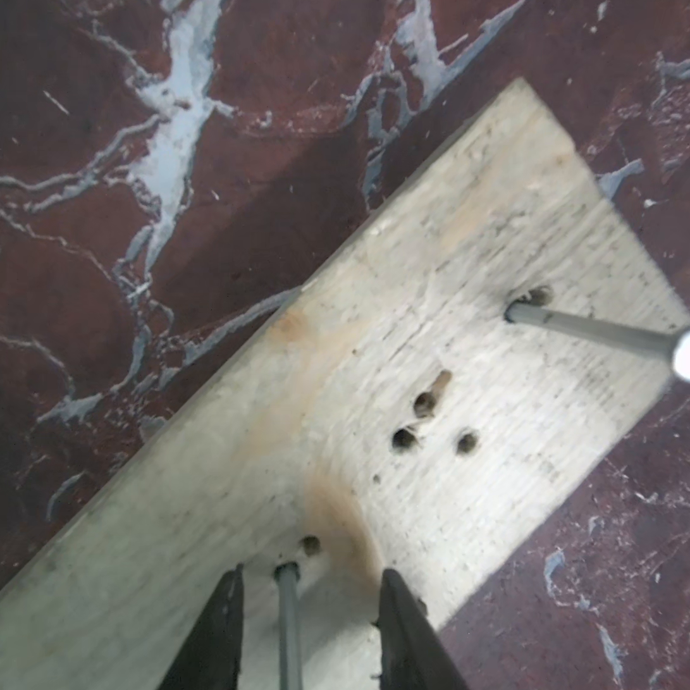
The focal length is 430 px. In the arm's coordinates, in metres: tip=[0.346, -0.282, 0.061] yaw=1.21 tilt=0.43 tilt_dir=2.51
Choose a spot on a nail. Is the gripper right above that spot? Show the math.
Nail: at (288, 626)
Going straight down, the gripper lands at: (307, 575)
Gap right in the image: about -0.005 m
Gap up in the image: about -0.005 m
Image right, in the arm's axes = (cos(yaw), sin(yaw)) = (cos(1.21), sin(1.21)) = (0.353, 0.936)
Image up, in the arm's axes = (-sin(yaw), cos(yaw)) = (-0.936, 0.353)
Move = gap right * image right + gap up * image up = -0.005 * (0.353, 0.936) + (-0.005) * (-0.936, 0.353) = (0.003, -0.006) m
New position = tip + move = (0.346, -0.282) + (0.003, -0.006) = (0.349, -0.288) m
Length of the move = sqrt(0.003^2 + (-0.006)^2) = 0.007 m
Lined up (within 0.02 m)? 0.007 < 0.02, so yes
